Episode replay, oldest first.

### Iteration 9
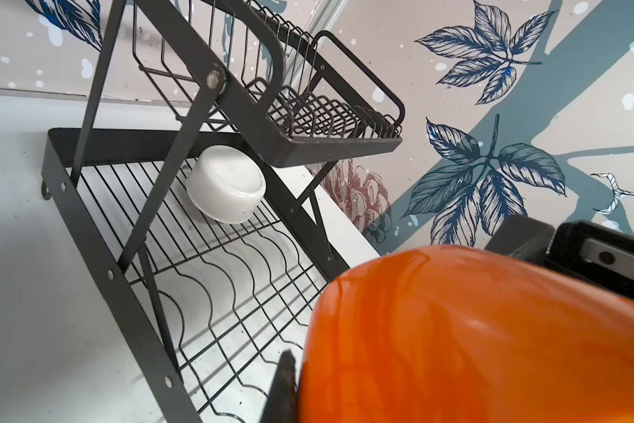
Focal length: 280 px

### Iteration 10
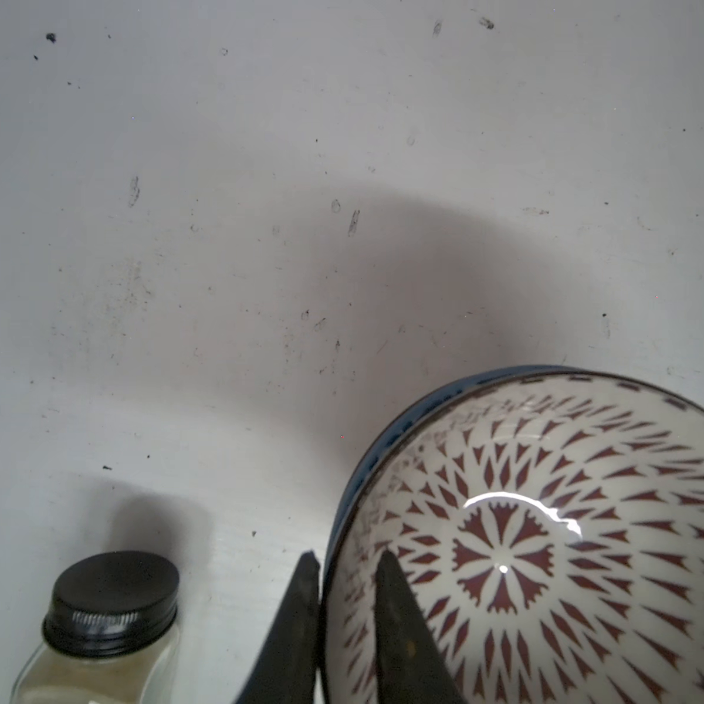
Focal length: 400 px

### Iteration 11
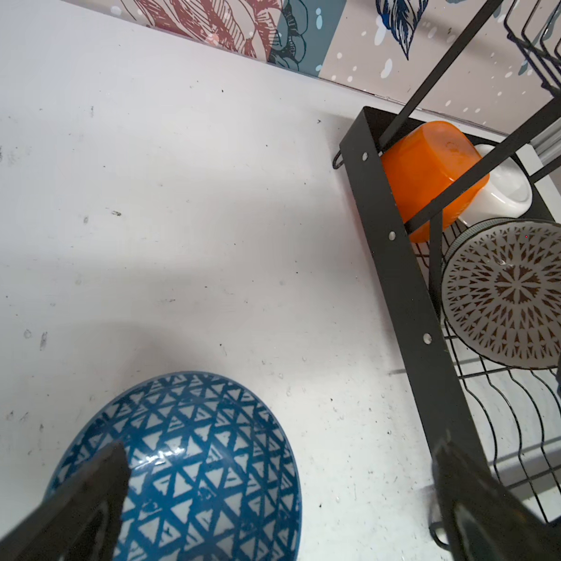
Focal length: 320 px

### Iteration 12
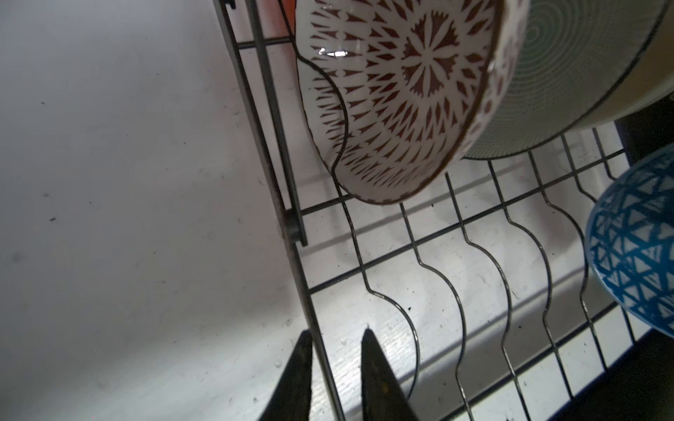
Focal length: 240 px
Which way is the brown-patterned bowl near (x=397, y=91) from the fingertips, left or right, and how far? 33 mm right
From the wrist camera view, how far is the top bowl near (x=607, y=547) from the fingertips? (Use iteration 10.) Approx. 83 mm
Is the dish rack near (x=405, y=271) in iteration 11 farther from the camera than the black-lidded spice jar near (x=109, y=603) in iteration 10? Yes
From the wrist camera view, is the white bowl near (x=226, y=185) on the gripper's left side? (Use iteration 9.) Yes
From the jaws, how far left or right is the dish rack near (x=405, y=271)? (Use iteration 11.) 121 mm right
